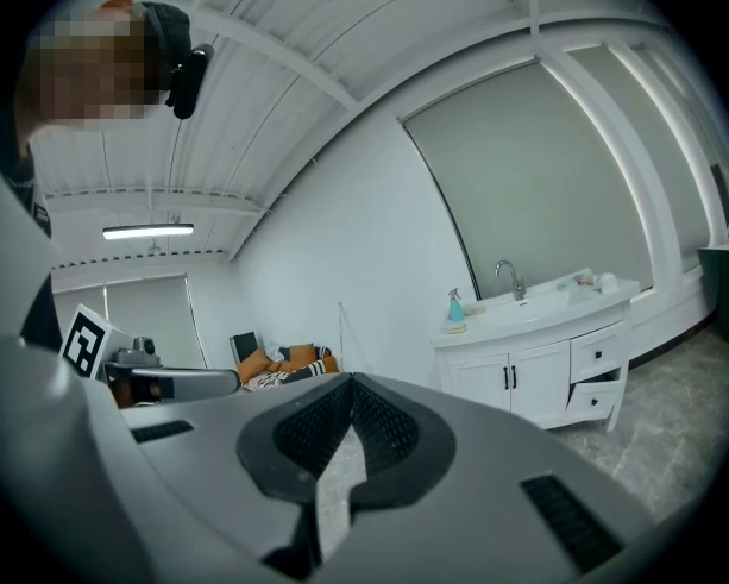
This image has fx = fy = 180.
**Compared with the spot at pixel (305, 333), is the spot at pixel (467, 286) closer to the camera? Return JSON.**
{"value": true}

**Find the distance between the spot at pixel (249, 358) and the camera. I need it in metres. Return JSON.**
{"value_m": 2.33}

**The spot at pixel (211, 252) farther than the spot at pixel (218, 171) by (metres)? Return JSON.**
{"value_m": 1.58}

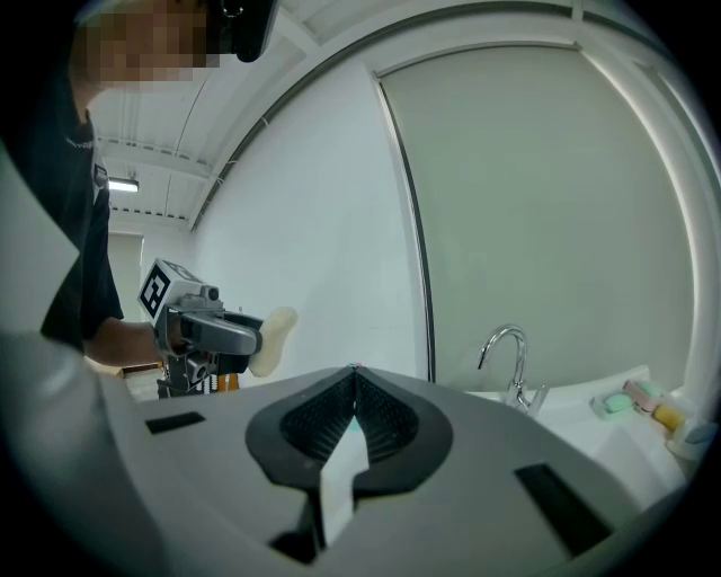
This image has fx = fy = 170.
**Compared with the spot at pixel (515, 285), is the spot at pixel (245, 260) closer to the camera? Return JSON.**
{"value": false}

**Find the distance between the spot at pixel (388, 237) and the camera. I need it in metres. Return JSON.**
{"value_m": 0.52}

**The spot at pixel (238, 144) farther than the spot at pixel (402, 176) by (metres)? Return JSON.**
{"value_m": 0.58}

